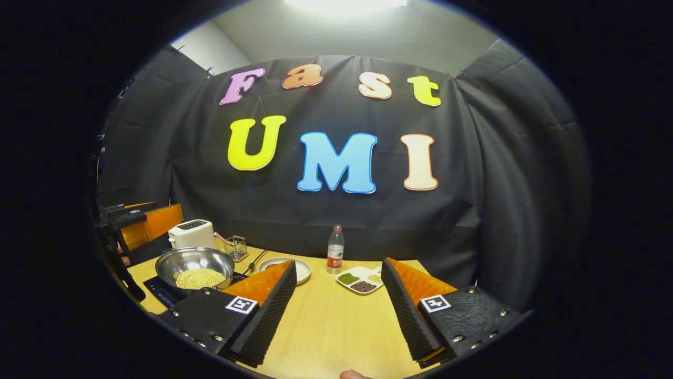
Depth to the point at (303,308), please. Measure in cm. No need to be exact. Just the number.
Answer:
38
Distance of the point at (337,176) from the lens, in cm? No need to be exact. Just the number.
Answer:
74
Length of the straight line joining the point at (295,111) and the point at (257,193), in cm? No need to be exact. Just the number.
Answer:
51
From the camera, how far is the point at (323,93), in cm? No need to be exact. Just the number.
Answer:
75
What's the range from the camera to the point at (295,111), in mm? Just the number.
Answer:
758
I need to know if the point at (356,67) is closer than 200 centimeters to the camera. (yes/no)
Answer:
yes
